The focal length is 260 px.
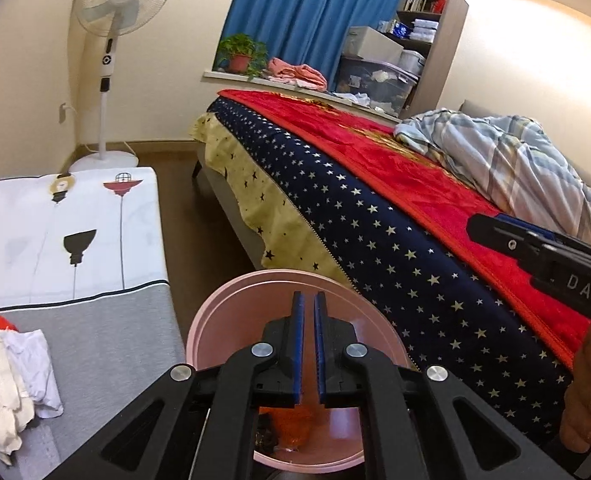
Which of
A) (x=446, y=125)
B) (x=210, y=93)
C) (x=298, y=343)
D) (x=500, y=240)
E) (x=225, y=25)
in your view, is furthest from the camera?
(x=225, y=25)

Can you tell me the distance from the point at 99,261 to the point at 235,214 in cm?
46.2

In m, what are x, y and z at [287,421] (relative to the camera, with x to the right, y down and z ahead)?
(-0.020, 0.330, 0.391)

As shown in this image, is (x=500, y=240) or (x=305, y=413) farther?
(x=305, y=413)

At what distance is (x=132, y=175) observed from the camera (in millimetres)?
417

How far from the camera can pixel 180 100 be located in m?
1.22

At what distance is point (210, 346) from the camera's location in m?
0.27

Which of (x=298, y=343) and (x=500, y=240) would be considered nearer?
(x=298, y=343)

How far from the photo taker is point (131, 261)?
0.27 metres

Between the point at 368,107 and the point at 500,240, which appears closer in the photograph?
the point at 500,240

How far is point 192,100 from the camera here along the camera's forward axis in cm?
125.3

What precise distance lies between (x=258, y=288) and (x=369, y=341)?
0.16 m

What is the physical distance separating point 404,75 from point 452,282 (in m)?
2.31

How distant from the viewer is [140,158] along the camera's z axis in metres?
1.22

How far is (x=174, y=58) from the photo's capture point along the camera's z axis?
1.03 m

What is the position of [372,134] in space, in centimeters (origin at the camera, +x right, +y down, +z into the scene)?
(24.4, -34.1, 76.7)

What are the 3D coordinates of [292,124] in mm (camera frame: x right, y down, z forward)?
(-9, -252, 531)

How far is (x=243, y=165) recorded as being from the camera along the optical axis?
0.62m

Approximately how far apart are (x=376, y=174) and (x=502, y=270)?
227 millimetres

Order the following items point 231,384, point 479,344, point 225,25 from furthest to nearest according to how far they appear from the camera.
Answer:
point 225,25, point 479,344, point 231,384

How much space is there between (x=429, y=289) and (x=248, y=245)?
457 millimetres

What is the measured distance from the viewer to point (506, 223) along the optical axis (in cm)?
11.3

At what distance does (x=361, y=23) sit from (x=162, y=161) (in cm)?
227.8
